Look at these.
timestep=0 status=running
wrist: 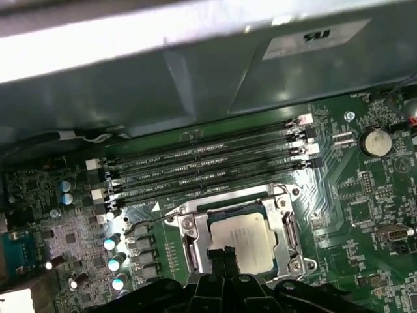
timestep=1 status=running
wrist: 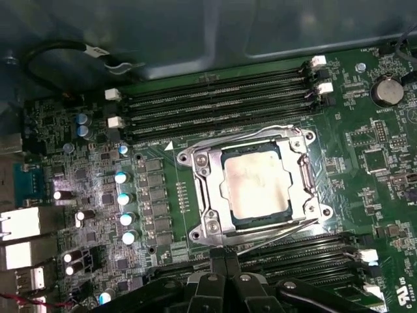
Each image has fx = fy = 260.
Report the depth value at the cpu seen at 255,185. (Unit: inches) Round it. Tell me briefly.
Approximately 7 inches.
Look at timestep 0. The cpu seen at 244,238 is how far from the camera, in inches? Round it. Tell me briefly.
Somewhere near 7 inches.
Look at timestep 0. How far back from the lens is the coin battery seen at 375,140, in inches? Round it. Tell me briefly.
Depth: 7 inches.
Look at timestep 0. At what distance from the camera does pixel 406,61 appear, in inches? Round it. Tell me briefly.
6 inches.
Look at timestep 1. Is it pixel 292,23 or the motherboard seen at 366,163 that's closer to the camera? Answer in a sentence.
That would be pixel 292,23.
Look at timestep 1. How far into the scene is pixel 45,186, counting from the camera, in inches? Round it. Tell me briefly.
7 inches.
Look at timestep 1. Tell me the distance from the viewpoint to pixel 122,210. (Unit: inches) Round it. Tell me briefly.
Roughly 7 inches.
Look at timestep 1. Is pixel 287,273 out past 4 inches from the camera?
Yes.
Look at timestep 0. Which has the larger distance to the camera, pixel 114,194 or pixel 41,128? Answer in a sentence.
Pixel 114,194 is the more distant one.
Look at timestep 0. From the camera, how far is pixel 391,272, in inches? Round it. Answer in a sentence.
I'd estimate 8 inches.
